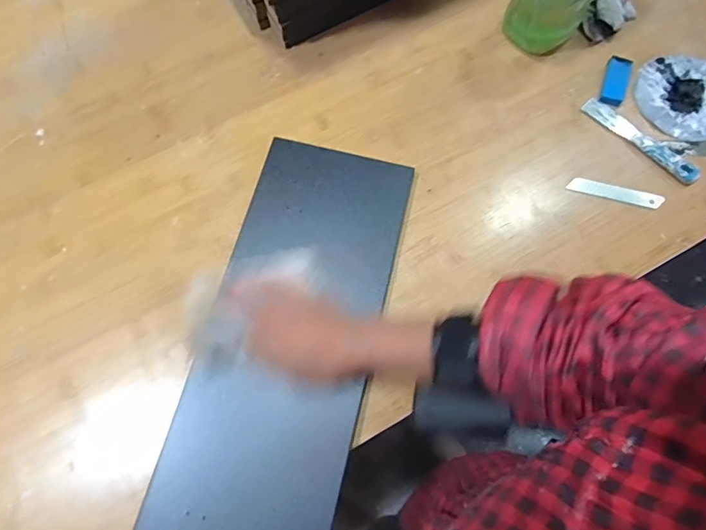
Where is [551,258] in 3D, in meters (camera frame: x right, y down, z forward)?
(0.207, -0.007, 0.508)

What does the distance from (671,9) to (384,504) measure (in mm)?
1061

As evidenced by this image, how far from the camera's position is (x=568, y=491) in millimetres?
243

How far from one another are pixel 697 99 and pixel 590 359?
16.81 inches

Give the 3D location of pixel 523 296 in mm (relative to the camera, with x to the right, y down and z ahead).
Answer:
(126, 23, 360)

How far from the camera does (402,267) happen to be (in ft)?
1.62

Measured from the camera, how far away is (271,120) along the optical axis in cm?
53.9

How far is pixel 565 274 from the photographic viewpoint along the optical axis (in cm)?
50.0

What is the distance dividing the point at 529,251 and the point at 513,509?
1.009 ft

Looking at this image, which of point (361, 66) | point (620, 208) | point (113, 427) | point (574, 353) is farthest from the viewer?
point (361, 66)

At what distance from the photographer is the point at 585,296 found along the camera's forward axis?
355 millimetres

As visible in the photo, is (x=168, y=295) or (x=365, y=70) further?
(x=365, y=70)

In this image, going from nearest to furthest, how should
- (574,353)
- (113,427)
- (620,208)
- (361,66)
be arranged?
(574,353) → (113,427) → (620,208) → (361,66)

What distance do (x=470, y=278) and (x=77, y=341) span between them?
1.278 feet

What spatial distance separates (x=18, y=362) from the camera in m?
0.46

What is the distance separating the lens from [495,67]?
0.57 m

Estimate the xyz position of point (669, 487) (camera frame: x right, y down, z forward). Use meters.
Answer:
(0.139, 0.098, 0.219)

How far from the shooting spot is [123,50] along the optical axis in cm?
57.0

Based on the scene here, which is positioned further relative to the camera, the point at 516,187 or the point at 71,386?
the point at 516,187

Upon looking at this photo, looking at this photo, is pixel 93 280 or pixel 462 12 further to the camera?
pixel 462 12

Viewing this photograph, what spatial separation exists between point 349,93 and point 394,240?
0.19 metres

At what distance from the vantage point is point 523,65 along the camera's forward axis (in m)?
0.57

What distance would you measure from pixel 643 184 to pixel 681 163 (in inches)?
1.76
